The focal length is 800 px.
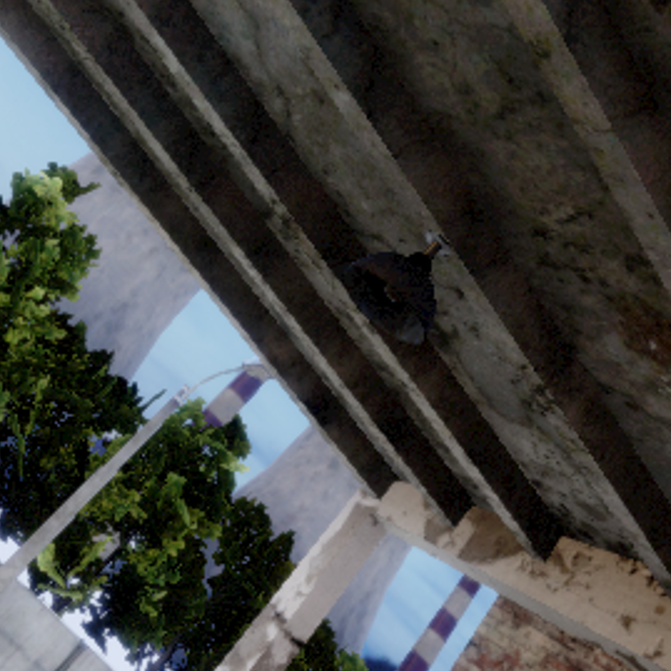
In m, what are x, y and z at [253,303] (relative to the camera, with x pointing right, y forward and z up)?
(-0.73, 7.28, 0.36)

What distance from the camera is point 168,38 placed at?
4473 mm

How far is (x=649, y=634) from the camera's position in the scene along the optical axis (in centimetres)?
577

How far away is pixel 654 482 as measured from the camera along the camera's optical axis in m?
5.26

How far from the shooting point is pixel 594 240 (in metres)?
3.89

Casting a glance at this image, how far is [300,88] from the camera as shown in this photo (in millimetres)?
4464

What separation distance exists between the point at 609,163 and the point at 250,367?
610 inches

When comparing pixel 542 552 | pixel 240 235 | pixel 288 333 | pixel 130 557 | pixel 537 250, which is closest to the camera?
pixel 537 250

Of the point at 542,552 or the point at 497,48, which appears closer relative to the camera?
the point at 497,48

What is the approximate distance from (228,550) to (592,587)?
21835 millimetres

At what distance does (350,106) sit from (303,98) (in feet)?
2.64

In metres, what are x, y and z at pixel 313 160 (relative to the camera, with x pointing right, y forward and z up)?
(-0.14, 4.97, 1.14)

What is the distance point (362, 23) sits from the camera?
371 centimetres

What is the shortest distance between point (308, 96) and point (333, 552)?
16.4 feet

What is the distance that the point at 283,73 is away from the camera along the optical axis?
14.6ft

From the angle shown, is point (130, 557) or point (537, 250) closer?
point (537, 250)

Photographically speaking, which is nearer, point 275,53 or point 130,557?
point 275,53

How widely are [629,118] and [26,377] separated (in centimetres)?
2305

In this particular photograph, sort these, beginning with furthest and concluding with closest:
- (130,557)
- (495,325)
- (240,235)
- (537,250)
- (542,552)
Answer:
(130,557), (542,552), (240,235), (495,325), (537,250)

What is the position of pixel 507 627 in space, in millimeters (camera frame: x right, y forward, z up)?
(1470, 7438, -2345)

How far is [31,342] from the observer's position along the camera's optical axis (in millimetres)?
23518

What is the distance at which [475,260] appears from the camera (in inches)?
168

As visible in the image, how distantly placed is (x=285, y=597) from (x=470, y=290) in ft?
15.4
